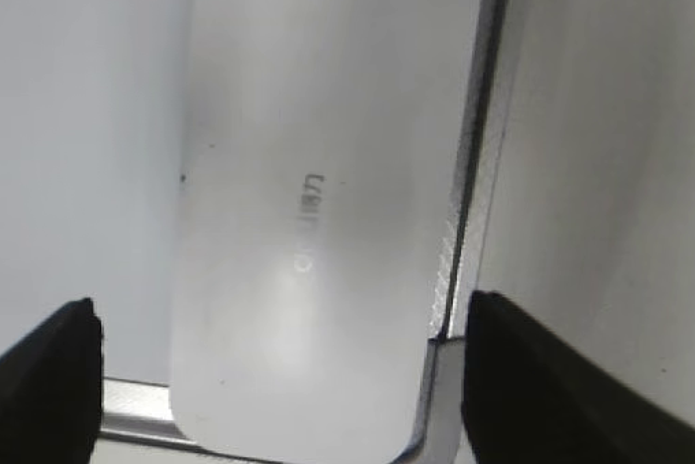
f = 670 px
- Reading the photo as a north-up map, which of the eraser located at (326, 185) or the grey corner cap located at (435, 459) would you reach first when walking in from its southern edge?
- the grey corner cap
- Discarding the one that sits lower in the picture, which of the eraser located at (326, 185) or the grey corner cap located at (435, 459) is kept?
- the eraser
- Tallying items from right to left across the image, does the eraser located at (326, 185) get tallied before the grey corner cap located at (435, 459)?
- no
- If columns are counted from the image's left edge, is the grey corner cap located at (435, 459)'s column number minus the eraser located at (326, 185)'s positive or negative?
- positive
